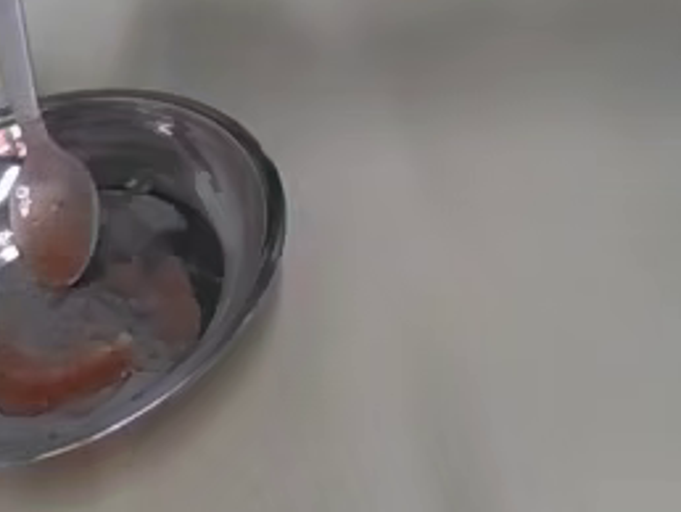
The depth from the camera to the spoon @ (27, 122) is 31.3 centimeters.
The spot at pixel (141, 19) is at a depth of 39.4 centimeters.
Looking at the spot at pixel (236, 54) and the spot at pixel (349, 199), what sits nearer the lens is the spot at pixel (349, 199).
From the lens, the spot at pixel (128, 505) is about 24.3 centimeters away.
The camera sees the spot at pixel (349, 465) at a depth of 24.4 centimeters.
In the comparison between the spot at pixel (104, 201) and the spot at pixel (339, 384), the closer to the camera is the spot at pixel (339, 384).
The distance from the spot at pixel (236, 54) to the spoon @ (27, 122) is 8.6 centimeters.
